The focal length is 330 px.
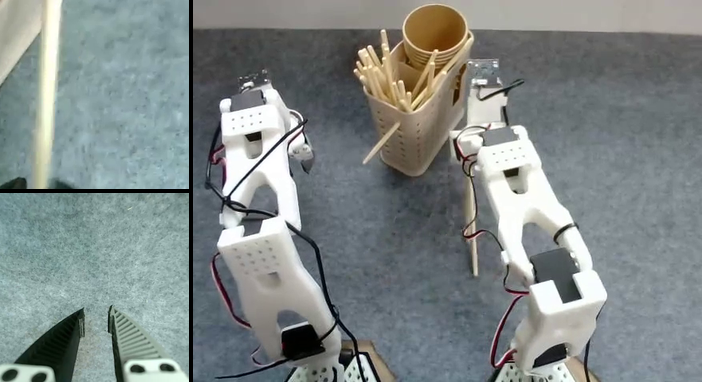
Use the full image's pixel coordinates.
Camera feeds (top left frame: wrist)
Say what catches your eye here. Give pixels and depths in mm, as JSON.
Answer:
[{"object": "wooden chopstick", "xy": [47, 84], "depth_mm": 131}]

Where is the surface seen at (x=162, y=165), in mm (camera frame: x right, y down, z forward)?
(36, 38, 184)

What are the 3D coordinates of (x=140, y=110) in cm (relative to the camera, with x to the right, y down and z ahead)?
(2.5, 0.9, 19.1)

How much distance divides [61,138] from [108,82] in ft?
0.138

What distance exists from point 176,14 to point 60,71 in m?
0.074

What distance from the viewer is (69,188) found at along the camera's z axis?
12.0 cm

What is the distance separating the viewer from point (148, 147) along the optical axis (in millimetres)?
186

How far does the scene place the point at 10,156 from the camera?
0.602 ft

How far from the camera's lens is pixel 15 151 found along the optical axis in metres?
0.184

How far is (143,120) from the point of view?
0.622ft

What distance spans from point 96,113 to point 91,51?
0.120 feet

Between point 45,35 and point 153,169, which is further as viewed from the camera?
point 153,169

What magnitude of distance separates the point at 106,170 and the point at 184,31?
9.0 cm

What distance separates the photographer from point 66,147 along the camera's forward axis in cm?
18.5

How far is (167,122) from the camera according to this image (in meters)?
0.190

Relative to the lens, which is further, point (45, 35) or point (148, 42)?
point (148, 42)

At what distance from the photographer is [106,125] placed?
0.188m
